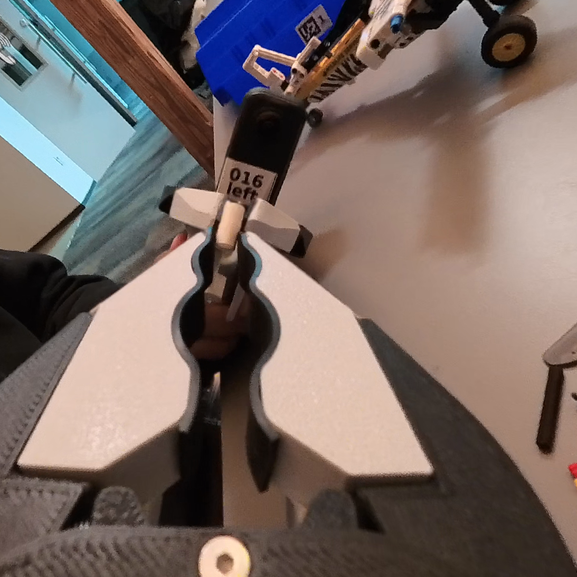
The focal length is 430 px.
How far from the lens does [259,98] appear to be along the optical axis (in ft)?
0.901

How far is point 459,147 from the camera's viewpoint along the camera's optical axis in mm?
288

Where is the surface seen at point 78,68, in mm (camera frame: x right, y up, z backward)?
(-2436, 2547, -4441)

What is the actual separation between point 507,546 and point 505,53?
1.048 ft

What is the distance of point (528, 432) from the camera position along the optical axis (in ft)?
0.568

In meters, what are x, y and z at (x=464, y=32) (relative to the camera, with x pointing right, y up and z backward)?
(0.140, 0.215, -0.369)

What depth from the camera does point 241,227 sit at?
165 mm

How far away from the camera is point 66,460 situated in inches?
2.43

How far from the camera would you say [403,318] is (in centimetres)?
23.3

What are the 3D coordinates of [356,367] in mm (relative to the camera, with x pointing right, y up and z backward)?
(12, -14, -85)

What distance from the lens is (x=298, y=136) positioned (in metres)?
0.288

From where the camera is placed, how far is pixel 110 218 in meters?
3.277

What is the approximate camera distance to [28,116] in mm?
3942
